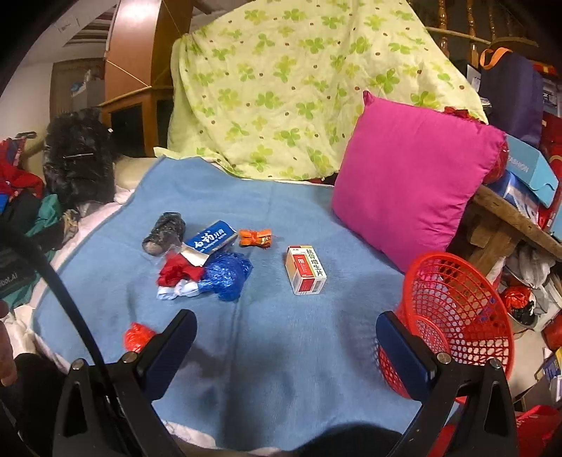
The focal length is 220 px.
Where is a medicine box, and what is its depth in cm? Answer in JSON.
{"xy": [305, 269], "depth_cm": 38.3}
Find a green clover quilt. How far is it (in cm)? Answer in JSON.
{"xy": [298, 88], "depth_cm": 83.3}
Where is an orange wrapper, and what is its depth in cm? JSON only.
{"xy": [254, 238], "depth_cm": 47.5}
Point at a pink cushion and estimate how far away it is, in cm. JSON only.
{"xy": [411, 183], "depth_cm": 33.9}
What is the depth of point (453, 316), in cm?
29.0
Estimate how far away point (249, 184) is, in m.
0.765
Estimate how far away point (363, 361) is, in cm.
29.6
